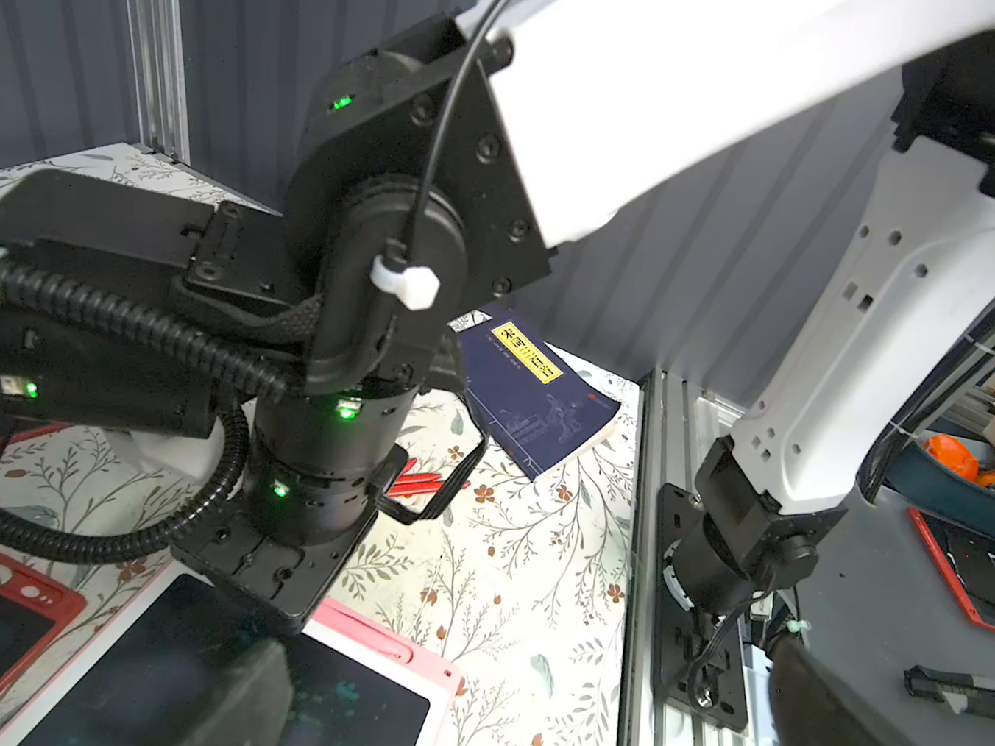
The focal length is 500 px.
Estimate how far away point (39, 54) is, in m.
0.51
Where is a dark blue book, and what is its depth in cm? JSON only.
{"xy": [547, 414], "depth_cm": 49.8}
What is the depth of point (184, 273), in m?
0.14
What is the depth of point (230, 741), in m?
0.08
